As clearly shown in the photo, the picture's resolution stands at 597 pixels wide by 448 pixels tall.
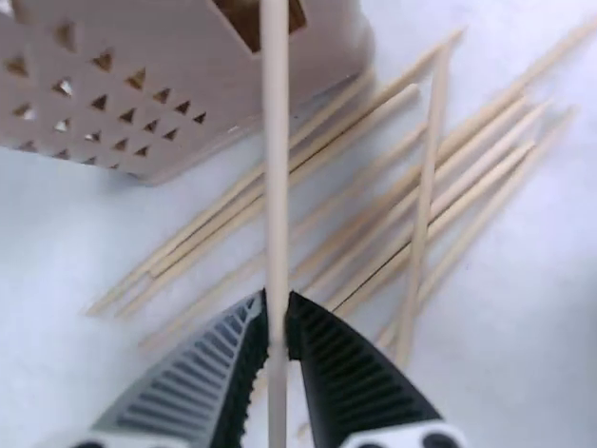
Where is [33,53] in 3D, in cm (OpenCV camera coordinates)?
(-6.5, -4.2, 10.5)

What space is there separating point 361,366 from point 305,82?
12.0 cm

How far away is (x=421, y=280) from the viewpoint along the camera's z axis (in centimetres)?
19.4

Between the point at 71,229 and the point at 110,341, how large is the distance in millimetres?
60

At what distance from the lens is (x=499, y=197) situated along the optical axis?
186 mm

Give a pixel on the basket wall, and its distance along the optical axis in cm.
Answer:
[175,83], 14.2 cm

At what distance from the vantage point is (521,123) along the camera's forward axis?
18.2 cm

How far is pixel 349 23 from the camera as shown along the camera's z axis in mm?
155

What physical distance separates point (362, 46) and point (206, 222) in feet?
0.343

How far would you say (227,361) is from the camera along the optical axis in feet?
0.335

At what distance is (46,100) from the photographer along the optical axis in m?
0.121

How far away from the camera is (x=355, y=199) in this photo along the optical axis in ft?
0.635

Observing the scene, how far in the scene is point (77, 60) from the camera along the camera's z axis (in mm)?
113

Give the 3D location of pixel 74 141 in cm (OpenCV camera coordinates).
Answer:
(-7.6, -2.8, 14.6)

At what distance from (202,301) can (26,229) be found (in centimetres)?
10.1
